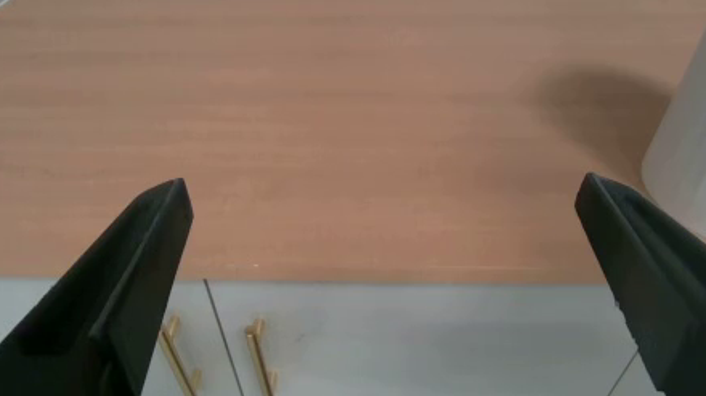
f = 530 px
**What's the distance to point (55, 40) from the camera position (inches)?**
Looks like 28.6 inches.

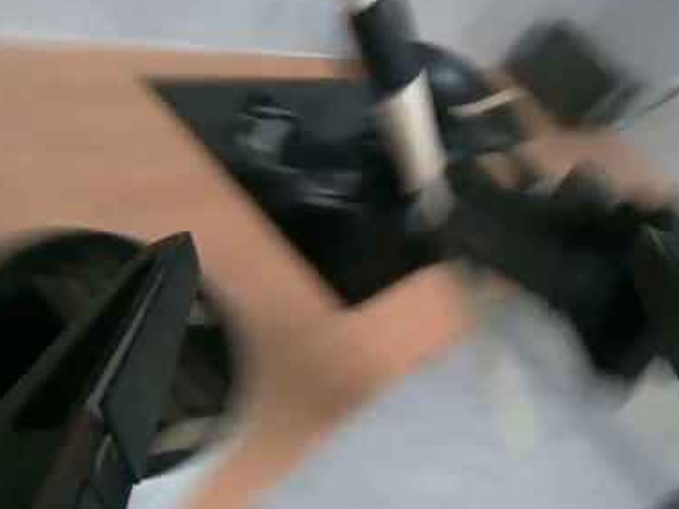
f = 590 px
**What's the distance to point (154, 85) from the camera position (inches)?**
Looks like 31.0 inches.

